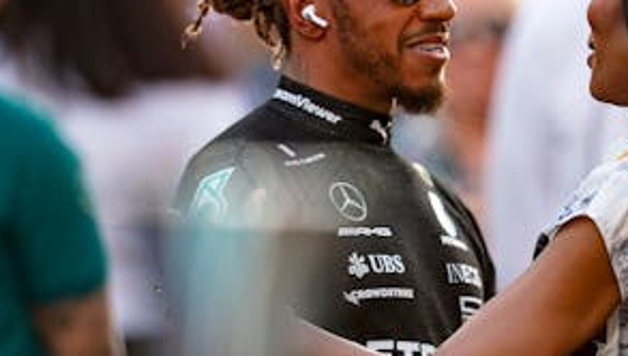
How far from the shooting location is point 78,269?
39.3ft

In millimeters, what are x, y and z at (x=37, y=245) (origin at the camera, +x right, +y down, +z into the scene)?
(-586, 143, 12019)

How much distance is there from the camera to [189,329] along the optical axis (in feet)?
21.3

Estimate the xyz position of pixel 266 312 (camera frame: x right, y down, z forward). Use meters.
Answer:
(-0.06, 0.17, 7.08)

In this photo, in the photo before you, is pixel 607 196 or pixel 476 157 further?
pixel 476 157

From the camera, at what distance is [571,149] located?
1282 centimetres

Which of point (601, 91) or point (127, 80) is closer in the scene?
point (601, 91)

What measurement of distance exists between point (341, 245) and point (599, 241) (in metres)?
0.52

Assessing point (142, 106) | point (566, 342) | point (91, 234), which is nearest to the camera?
point (566, 342)

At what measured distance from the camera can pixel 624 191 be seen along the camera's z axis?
7.91m

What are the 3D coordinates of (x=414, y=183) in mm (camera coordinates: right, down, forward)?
(154, 8, 8662)

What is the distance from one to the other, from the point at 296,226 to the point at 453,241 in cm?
58

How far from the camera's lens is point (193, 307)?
675 cm

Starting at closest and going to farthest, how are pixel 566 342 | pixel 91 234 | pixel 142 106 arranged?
pixel 566 342, pixel 91 234, pixel 142 106

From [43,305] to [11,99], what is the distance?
0.54m

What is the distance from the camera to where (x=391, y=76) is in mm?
8624

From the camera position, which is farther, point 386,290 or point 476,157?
point 476,157

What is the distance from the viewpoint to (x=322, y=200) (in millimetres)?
8286

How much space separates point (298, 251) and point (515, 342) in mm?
329

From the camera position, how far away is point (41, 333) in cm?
1210

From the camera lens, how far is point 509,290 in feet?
25.8

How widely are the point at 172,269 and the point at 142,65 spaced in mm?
7085

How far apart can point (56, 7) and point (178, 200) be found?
6.40 m
